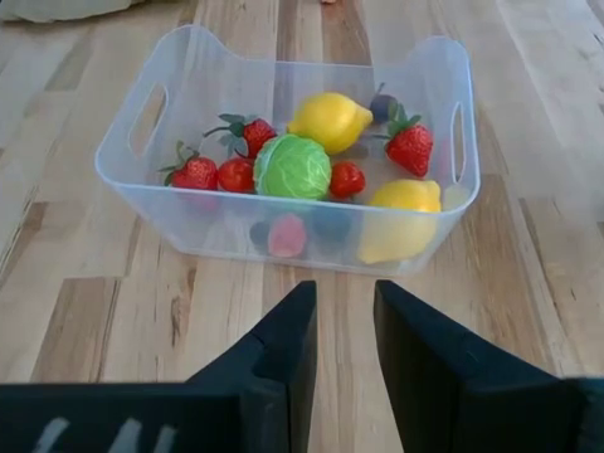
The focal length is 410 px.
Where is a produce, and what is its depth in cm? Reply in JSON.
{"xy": [331, 121], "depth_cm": 28.0}
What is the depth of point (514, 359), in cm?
6.5
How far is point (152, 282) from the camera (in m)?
0.26
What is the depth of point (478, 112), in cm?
33.5
